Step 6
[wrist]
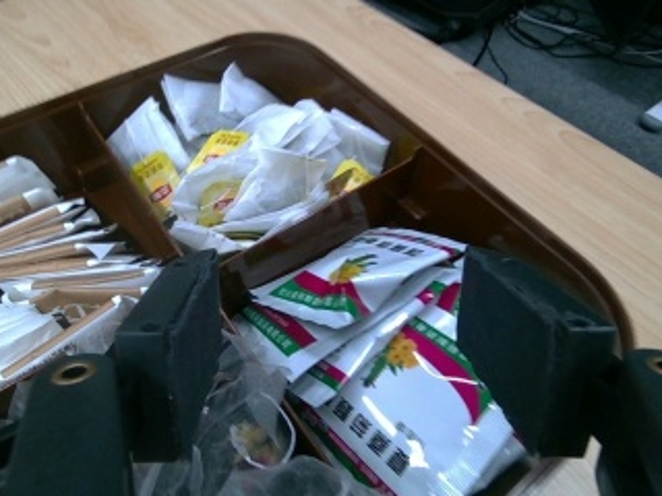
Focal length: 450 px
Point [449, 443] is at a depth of 0.154 m.
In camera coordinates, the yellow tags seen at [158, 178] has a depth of 0.225 m.
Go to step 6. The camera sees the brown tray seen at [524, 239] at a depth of 0.200 m.
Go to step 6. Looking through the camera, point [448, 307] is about 0.190 m away.
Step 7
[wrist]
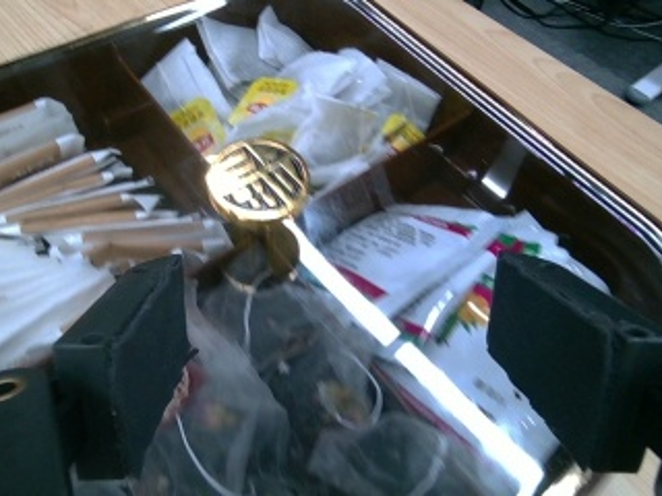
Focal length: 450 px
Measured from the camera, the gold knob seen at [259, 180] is 0.141 m away.
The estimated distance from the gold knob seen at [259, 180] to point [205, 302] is 0.046 m.
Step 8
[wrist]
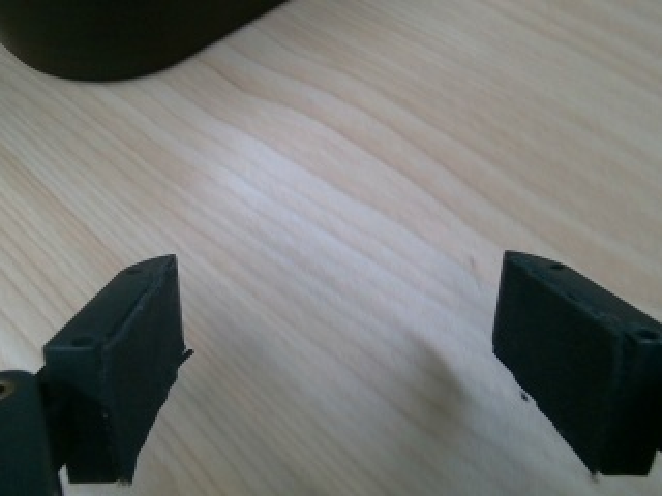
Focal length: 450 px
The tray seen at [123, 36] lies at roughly 0.137 m from the camera.
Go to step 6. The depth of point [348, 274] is 0.195 m.
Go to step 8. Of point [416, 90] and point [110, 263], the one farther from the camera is point [416, 90].
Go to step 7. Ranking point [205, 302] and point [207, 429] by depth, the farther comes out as point [205, 302].
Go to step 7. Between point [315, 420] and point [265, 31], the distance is 0.201 m.
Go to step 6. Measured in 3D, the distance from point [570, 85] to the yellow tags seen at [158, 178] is 1.585 m.
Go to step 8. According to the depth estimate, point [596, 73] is 0.181 m from the camera.
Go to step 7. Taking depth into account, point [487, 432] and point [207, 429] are 0.090 m apart.
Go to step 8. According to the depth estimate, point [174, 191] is 0.132 m from the camera.
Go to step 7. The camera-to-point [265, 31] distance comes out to 0.240 m.
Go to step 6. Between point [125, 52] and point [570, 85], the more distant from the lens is point [570, 85].
